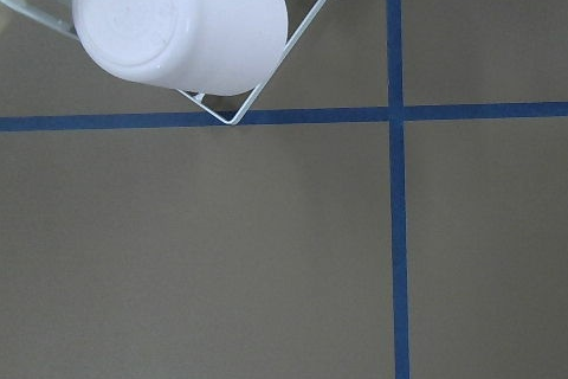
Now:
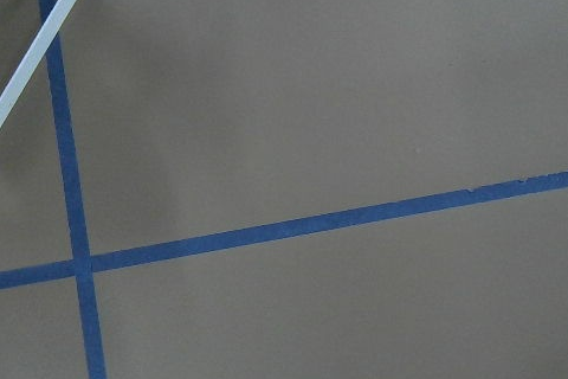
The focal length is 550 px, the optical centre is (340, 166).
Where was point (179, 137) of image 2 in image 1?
[493, 13]
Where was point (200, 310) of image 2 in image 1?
[491, 166]
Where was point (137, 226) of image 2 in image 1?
[447, 86]
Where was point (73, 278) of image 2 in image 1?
[387, 123]
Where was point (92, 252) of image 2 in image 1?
[405, 103]
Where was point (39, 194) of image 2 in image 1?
[366, 46]
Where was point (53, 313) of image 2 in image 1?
[367, 149]
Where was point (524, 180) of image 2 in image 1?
out of view
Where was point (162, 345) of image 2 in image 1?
[455, 190]
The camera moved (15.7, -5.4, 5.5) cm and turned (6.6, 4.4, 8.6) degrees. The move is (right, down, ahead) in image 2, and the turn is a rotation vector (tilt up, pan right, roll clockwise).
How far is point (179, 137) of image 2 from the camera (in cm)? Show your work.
Same point in image 1: (493, 13)
Lens distortion: small
Corrected for the turn = (493, 13) rotated by (-6.6, -4.4, -8.6) degrees = (426, 64)
Parallax in x = 426 - 179 = 247 px
Pixels from centre = 426 - 340 = 86 px
Depth = (focal length * move right - pixels from centre * move ahead) / parallax = (550 * 15.7 - 86 * 5.5) / 247 = (8635 - 473) / 247 = 8162 / 247 = 33.0 cm
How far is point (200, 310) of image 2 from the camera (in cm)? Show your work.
Same point in image 1: (491, 166)
Lens distortion: small
Corrected for the turn = (491, 166) rotated by (-6.6, -4.4, -8.6) degrees = (450, 210)
Parallax in x = 450 - 200 = 250 px
Pixels from centre = 450 - 340 = 110 px
Depth = (focal length * move right - pixels from centre * move ahead) / parallax = (550 * 15.7 - 110 * 5.5) / 250 = (8635 - 605) / 250 = 8030 / 250 = 32.1 cm
